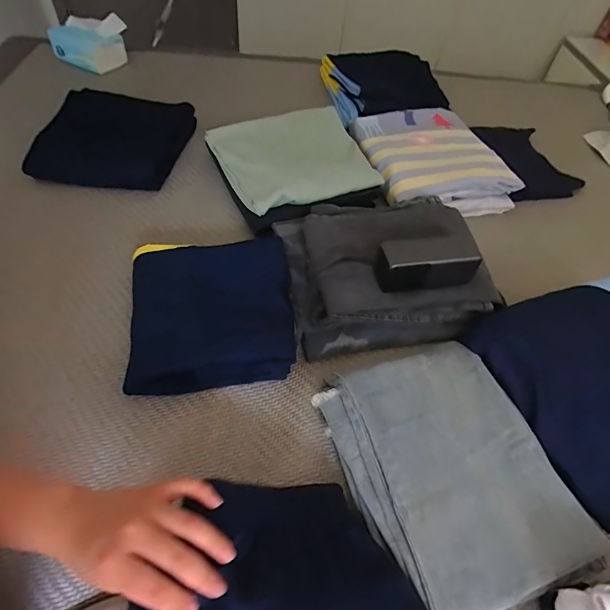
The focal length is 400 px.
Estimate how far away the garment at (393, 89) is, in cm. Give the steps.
Opposite edges: (328, 93), (432, 73)
True size: about 25.3 cm
Size in the image = sqrt((432 - 328)^2 + (93 - 73)^2) = 106 px
Depth = focal length * true size / size in the image = 400 * 25.3 / 106 = 95.5 cm
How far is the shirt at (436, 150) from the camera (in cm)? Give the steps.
Opposite edges: (349, 127), (524, 187)
True size: about 36.1 cm
Size in the image = sqrt((524 - 349)^2 + (187 - 127)^2) = 185 px
Depth = focal length * true size / size in the image = 400 * 36.1 / 185 = 78.1 cm
